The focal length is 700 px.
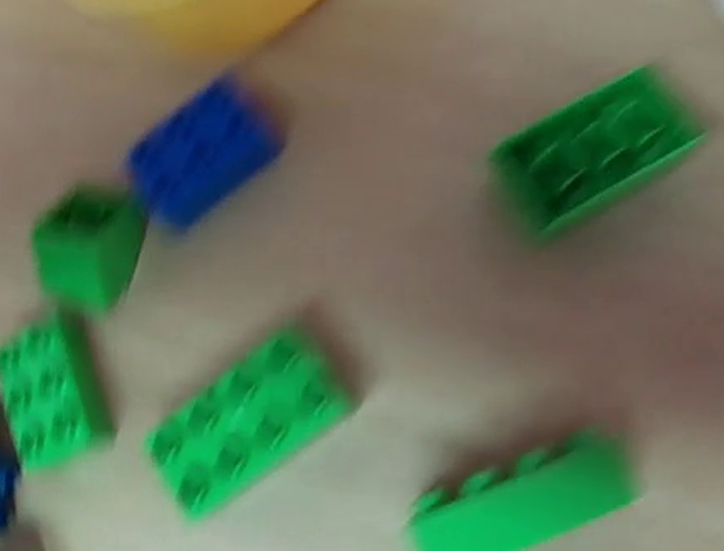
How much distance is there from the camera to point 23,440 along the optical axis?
216 millimetres

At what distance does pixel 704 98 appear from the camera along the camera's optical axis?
0.734 ft

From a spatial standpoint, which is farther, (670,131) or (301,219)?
(301,219)

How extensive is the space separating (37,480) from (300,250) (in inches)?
5.22

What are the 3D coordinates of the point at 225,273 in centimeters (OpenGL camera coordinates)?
(-4.7, 0.1, -23.8)

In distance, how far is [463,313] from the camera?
0.724 feet

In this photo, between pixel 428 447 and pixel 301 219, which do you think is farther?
pixel 301 219

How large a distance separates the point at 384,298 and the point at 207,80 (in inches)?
4.43

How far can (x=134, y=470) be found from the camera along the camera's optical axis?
22.8 cm

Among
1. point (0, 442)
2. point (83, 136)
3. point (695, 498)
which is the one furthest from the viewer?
point (83, 136)

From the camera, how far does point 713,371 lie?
203mm

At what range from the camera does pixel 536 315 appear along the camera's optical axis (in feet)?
0.71

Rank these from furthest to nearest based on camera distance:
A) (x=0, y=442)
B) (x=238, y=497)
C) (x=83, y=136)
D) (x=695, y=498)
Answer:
1. (x=83, y=136)
2. (x=0, y=442)
3. (x=238, y=497)
4. (x=695, y=498)

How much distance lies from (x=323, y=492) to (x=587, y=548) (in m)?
0.09

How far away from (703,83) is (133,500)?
253mm

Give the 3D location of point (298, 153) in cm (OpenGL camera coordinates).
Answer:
(-2.3, 4.3, -24.4)

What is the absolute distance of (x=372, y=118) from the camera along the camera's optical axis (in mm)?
242

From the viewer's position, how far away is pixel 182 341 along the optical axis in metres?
0.23

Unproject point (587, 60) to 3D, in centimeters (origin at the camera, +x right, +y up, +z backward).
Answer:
(7.9, 8.0, -23.4)

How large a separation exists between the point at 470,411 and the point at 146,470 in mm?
113

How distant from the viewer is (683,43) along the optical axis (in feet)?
0.75

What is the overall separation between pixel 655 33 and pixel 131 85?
20.4 cm

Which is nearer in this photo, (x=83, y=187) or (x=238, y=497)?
(x=238, y=497)
